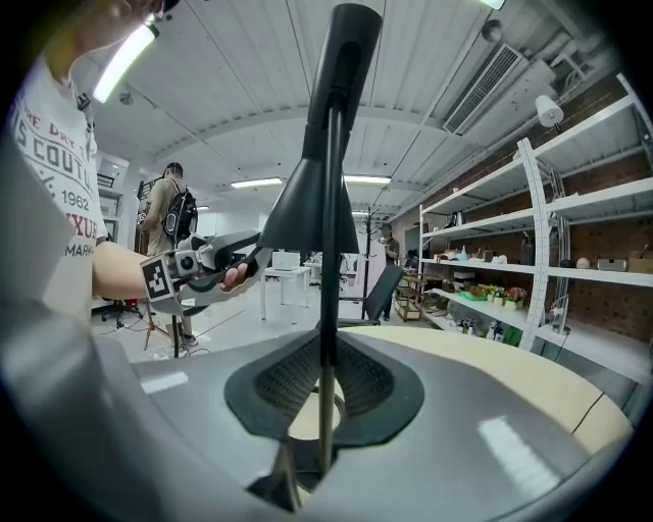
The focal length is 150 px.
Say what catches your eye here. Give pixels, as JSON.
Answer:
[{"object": "stem", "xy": [330, 266]}]

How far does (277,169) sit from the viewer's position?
3.093 meters

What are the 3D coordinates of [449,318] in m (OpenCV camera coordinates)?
(1.683, 0.852, 1.759)

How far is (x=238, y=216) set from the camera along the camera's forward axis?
470.5cm

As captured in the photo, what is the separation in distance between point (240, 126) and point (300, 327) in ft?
9.776

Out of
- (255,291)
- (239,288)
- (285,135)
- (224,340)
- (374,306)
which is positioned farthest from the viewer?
(255,291)

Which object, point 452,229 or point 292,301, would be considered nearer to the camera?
point 452,229

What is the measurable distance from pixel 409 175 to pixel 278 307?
399.4cm

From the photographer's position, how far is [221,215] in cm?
469.2

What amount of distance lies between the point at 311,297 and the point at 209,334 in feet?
7.313

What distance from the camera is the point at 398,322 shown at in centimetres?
227.3

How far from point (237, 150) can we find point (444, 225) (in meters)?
4.219

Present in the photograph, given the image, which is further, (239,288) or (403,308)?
(403,308)

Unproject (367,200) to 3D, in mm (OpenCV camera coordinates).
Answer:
(1184, -1803, 4537)

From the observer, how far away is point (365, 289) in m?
2.250

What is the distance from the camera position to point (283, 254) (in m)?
2.192

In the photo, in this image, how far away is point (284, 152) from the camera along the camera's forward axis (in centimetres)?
249.2

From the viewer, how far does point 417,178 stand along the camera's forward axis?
3.107 metres
